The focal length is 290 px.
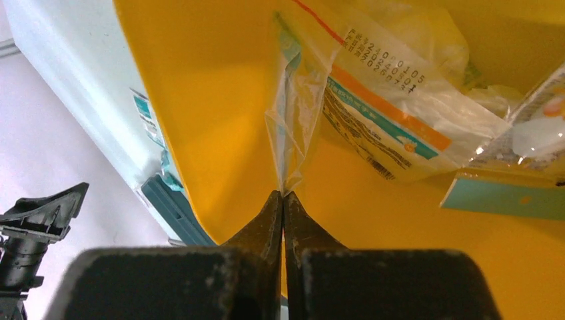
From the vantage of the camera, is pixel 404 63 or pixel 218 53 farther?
pixel 218 53

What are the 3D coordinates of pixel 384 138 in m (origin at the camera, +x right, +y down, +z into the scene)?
(0.054, -0.012, 0.155)

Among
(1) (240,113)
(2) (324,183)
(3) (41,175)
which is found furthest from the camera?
(3) (41,175)

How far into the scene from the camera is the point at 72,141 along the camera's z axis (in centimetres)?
86.3

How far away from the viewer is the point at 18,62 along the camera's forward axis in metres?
0.810

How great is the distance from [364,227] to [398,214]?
2.6 centimetres

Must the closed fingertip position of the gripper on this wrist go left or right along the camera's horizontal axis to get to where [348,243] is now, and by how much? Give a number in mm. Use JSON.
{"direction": "right", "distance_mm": 40}

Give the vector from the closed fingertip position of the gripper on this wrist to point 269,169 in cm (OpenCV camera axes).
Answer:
(-1.0, -1.2, 5.3)

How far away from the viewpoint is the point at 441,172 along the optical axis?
0.144 m

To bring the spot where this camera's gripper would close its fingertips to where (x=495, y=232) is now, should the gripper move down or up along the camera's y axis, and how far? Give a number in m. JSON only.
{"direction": "down", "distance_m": 0.027}

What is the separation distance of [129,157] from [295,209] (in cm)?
69.5

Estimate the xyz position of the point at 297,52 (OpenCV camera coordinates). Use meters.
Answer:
(0.006, -0.051, 0.133)

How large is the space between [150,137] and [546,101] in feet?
1.747

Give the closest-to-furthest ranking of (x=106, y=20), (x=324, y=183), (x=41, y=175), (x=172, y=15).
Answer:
(x=172, y=15) < (x=324, y=183) < (x=106, y=20) < (x=41, y=175)

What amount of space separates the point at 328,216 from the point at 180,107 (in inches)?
4.52

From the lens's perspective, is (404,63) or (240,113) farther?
(240,113)

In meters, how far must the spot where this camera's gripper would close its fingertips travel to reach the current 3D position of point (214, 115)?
0.057

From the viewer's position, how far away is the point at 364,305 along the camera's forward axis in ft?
0.099

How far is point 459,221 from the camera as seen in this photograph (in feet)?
0.602

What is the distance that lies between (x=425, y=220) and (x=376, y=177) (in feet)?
0.149

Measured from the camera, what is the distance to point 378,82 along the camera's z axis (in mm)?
126

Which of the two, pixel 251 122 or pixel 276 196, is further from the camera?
pixel 251 122

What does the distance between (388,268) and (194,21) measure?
124 mm

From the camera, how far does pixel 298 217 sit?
10.2 cm

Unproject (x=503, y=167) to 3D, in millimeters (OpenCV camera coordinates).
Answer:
(98, 3, 127)

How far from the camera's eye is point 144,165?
64.8cm

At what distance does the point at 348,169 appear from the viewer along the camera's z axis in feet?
0.720
